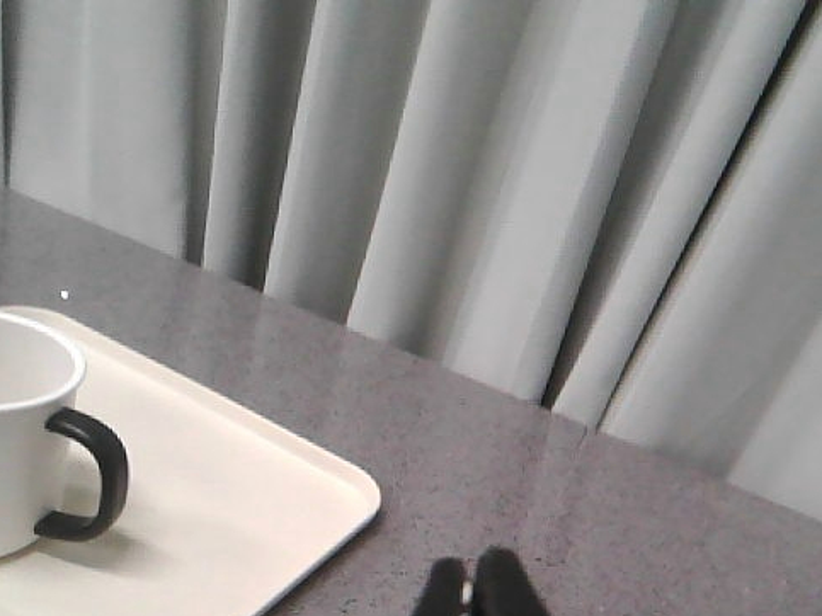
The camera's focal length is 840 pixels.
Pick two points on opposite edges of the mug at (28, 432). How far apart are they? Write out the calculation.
Physical size ≈ 10.9 cm
Edges: (28, 320), (28, 547)
Size in the image = 547 - 320 = 227 px
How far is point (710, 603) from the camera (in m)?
0.529
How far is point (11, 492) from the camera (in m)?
0.370
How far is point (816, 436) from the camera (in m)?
0.687
